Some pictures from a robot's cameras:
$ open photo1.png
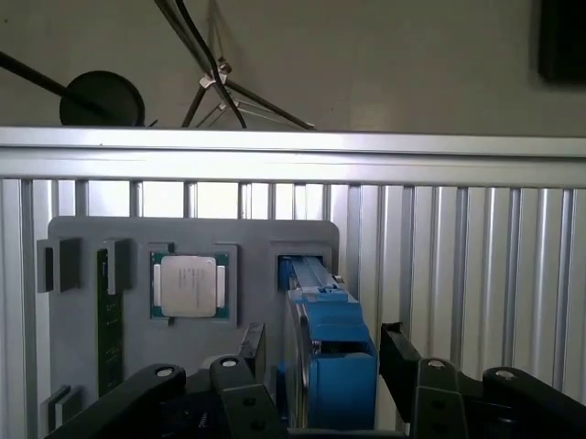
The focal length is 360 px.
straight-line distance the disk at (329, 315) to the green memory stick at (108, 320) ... 0.177 meters.
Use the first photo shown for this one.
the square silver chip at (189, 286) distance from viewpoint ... 0.251 meters.
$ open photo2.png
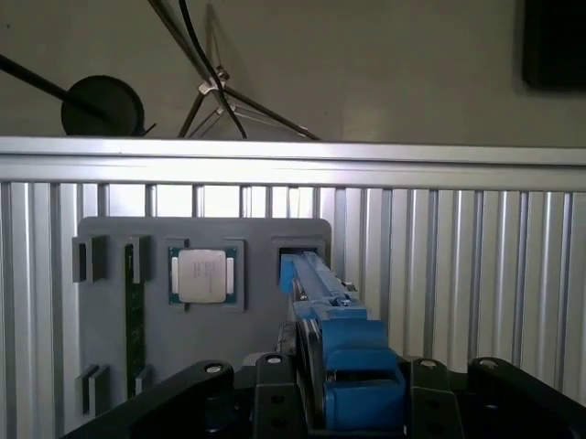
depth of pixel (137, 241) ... 0.276 meters.
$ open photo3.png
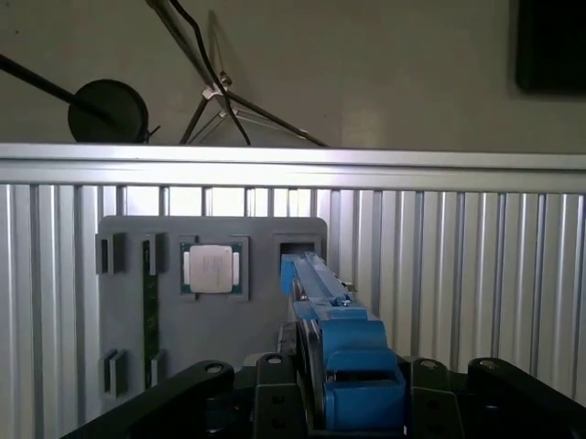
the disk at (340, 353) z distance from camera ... 0.109 meters.
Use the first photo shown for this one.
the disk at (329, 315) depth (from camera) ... 0.132 meters.
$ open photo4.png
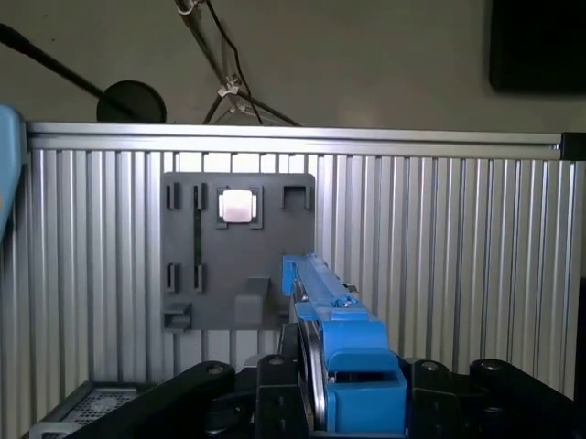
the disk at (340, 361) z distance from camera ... 0.113 meters.
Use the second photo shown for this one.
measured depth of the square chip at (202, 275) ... 0.290 meters.
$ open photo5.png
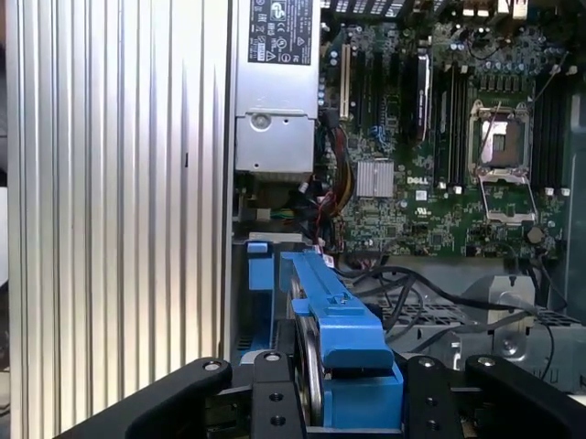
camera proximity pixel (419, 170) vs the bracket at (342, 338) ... The bracket at (342, 338).
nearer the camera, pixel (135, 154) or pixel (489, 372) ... Pixel (489, 372).
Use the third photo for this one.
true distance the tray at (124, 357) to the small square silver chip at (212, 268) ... 0.107 meters.
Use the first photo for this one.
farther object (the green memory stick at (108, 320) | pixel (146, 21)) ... Pixel (146, 21).
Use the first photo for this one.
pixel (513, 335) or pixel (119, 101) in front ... Pixel (513, 335).
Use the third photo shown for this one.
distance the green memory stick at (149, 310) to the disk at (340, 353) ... 0.254 meters.
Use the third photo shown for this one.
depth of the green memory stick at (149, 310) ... 0.317 meters.
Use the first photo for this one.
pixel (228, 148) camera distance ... 0.271 meters.
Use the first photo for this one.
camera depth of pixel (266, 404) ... 0.088 meters.
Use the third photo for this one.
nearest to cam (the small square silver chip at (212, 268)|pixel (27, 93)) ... The small square silver chip at (212, 268).
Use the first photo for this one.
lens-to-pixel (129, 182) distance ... 0.267 meters.
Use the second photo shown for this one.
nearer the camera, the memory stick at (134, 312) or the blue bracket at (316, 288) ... The blue bracket.
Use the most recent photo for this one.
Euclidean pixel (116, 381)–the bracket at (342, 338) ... 0.476 meters.
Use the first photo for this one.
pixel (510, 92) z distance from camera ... 1.116 meters.
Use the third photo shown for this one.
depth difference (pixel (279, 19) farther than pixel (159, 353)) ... 0.861 meters.
